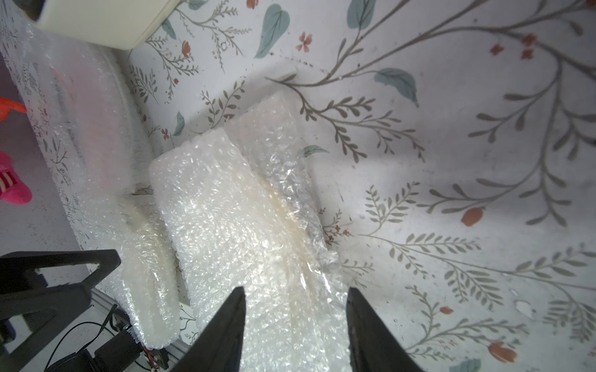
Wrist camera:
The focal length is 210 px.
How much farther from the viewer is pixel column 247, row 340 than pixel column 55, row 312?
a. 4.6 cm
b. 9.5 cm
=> a
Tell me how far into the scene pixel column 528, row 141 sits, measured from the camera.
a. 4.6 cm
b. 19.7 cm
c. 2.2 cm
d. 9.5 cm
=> d
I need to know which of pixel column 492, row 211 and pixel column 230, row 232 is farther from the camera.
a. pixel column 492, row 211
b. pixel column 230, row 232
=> b
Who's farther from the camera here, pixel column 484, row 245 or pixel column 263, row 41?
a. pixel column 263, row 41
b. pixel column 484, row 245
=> a
